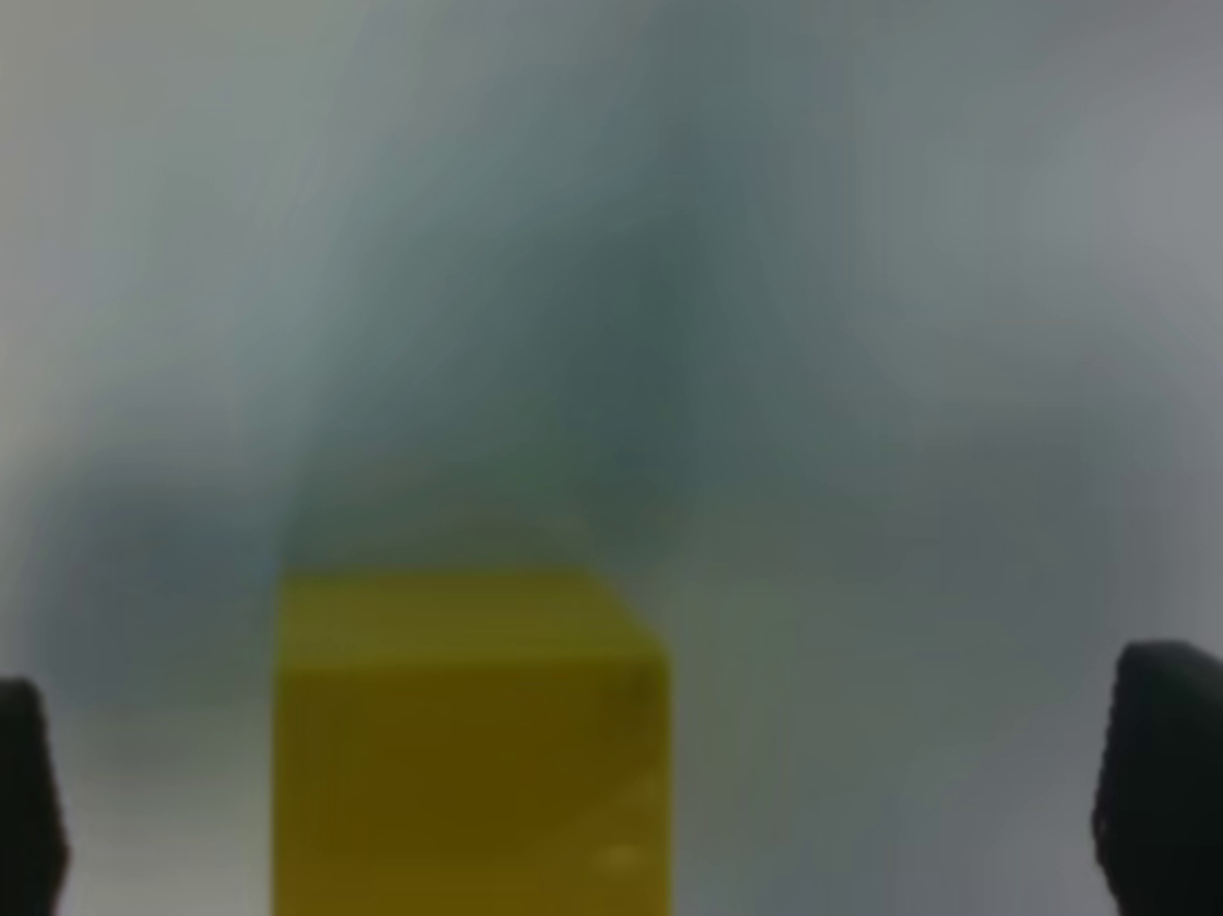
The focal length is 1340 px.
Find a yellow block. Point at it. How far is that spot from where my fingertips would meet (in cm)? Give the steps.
Where the fingertips would meet: pixel (549, 722), depth ≈ 12.0 cm
Yellow block: pixel (475, 718), depth ≈ 13.5 cm
Forward = object depth - fingertip depth = 13.5 - 12.0 = 1.5 cm
Right of the fingertips ≈ -0.7 cm
Down from the fingertips ≈ 0.3 cm
Total distance = sqrt(forward^2 + right^2 + down^2) = sqrt(1.5^2 + (-0.7)^2 + 0.3^2) = 1.7 cm
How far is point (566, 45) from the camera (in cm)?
17.9
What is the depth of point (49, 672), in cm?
17.0
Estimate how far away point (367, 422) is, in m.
0.176
